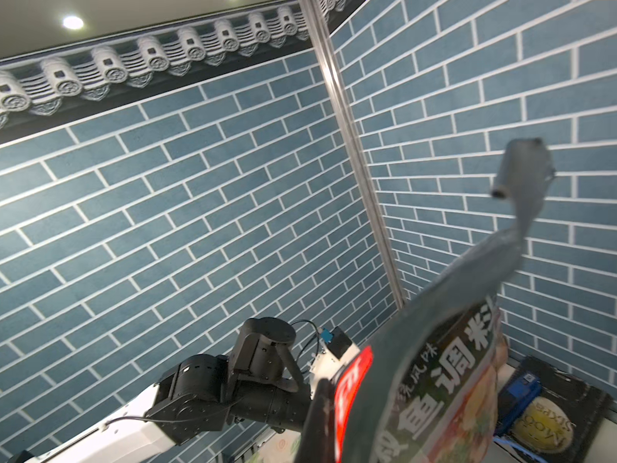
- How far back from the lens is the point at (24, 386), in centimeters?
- 53.5 centimeters.
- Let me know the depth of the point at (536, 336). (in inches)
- 21.3 inches.
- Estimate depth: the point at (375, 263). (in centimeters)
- 89.3 centimeters.
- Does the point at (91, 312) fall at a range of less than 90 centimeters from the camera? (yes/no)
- Yes.
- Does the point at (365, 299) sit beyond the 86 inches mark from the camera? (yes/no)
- No.
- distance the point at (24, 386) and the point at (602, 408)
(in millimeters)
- 1125 millimeters.
